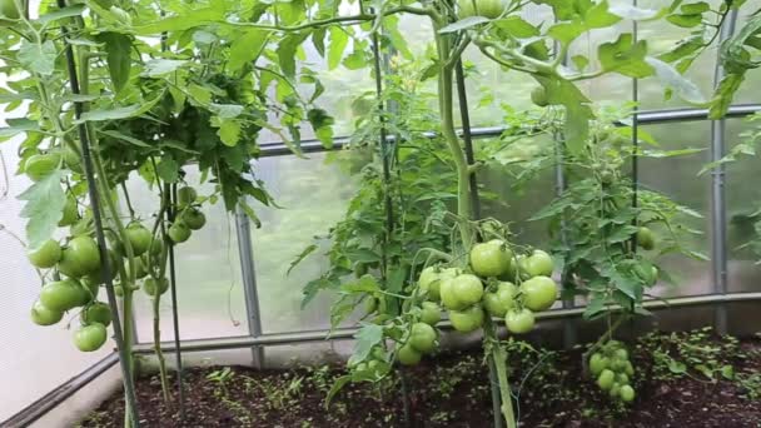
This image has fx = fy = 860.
Question: The green leaf at (119, 112) — depth (m)?
Answer: roughly 1.117 meters

Question: how long is the green tomato at (63, 295) actually, not in the image
(in m)
Answer: roughly 0.069 meters

Question: Which is nearer in depth, the tomato leaf at (43, 208) or the green tomato at (63, 295)?
Answer: the tomato leaf

Question: How far is the tomato leaf at (43, 208) from the green leaf at (119, 112) (m)?
Answer: roughly 0.165 meters

